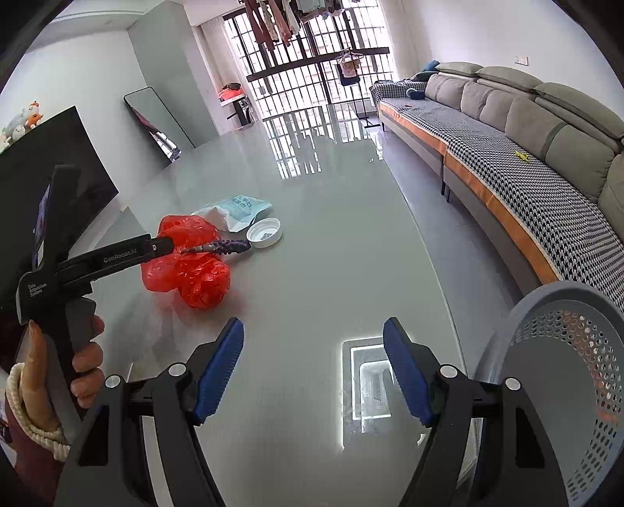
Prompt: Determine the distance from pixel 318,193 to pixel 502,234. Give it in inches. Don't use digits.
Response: thirty-four inches

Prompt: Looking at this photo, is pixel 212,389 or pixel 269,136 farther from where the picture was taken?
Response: pixel 269,136

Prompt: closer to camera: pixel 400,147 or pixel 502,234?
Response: pixel 502,234

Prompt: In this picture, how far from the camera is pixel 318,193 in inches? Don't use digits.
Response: twelve inches

